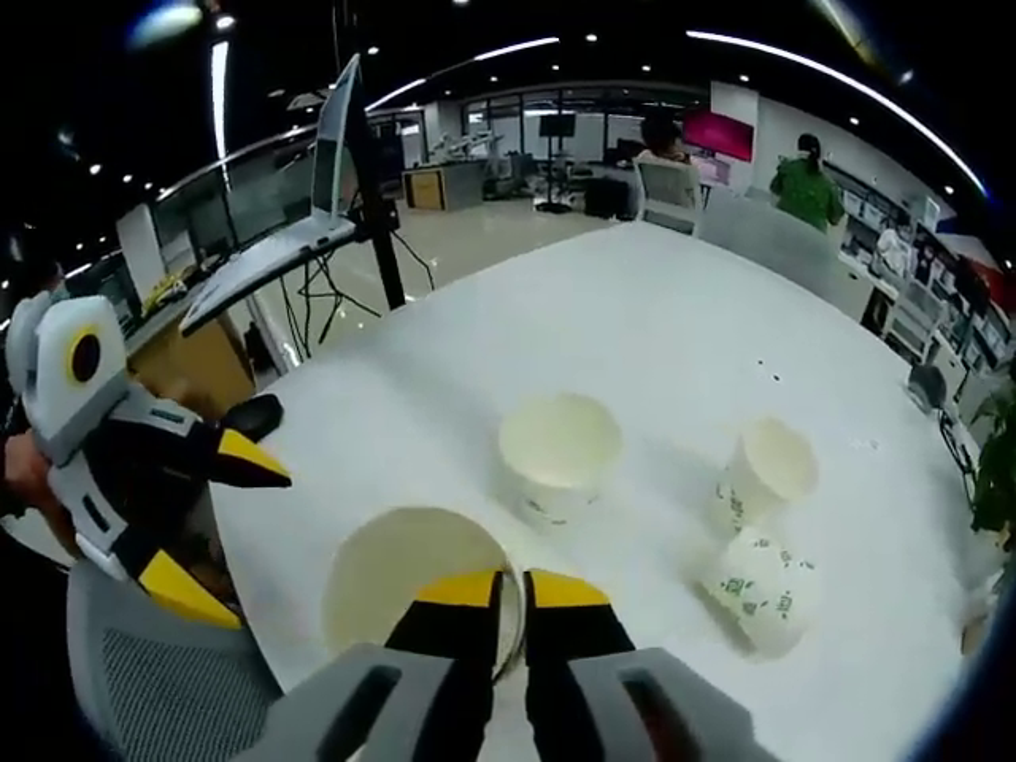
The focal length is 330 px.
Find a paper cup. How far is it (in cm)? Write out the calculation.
Position in the image: (559, 443)
Opposite edges: (507, 470), (622, 444)
Span in pixels = √((622 − 507)² + (470 − 444)²) = 118 px
True span ≈ 6.8 cm
Distance from the camera = focal length × true span / span in pixels = 330 × 6.8 / 118 = 19.0 cm
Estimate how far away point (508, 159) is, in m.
3.908
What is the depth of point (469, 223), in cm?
334.3
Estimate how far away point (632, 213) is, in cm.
306.9
